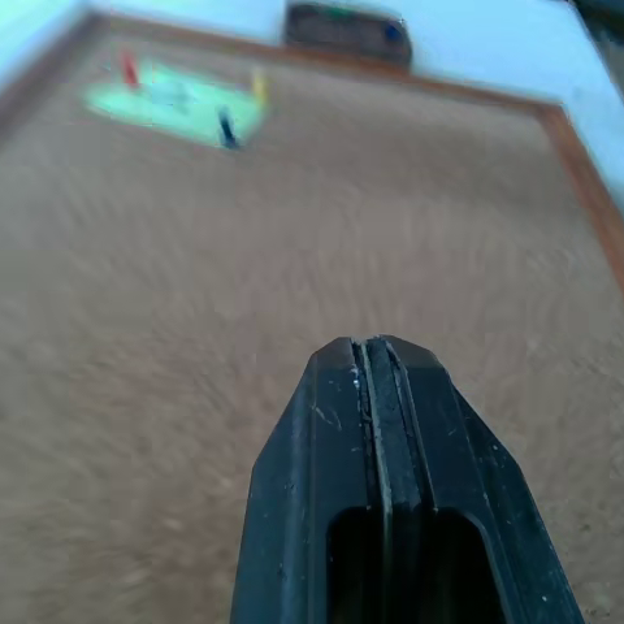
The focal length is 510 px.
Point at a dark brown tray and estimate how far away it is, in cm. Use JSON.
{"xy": [343, 22], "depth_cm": 38.2}
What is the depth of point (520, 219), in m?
0.256
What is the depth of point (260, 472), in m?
0.068
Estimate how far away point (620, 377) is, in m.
0.193
